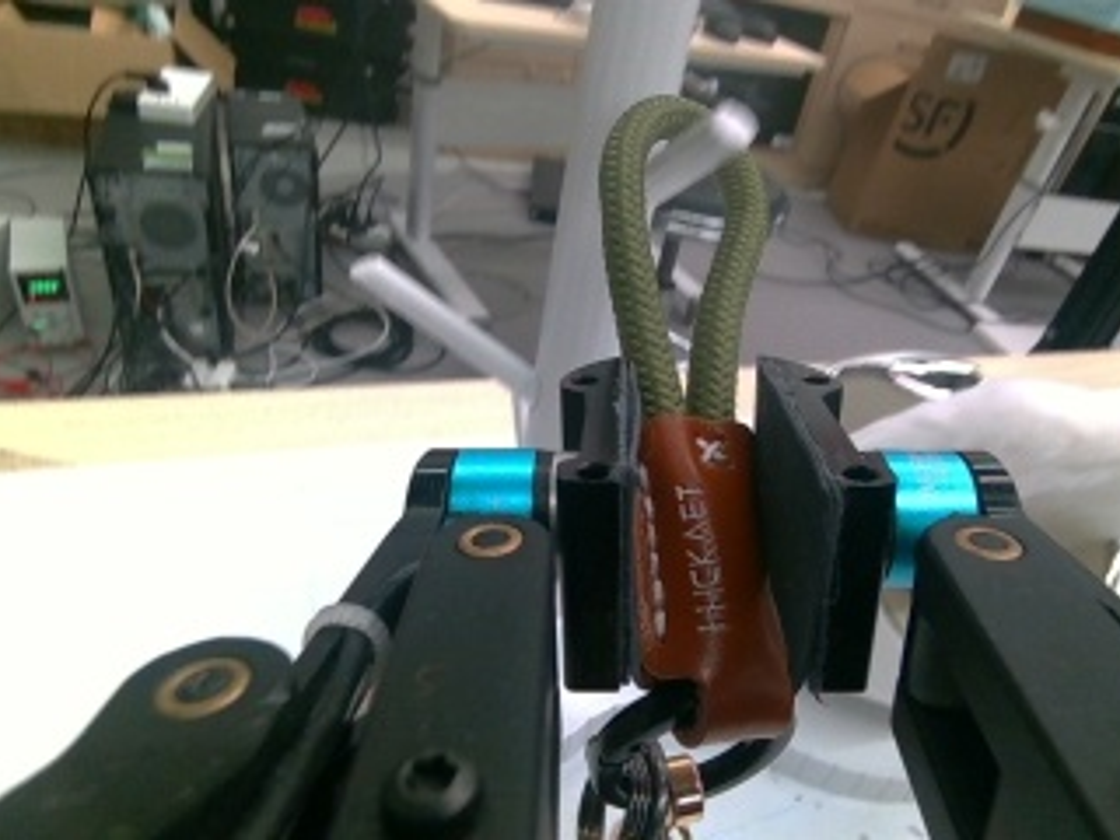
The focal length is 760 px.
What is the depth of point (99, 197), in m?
1.185
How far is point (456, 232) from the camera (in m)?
2.007
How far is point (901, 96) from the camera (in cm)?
241.5
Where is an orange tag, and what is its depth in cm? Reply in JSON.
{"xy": [712, 638], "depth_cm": 9.0}
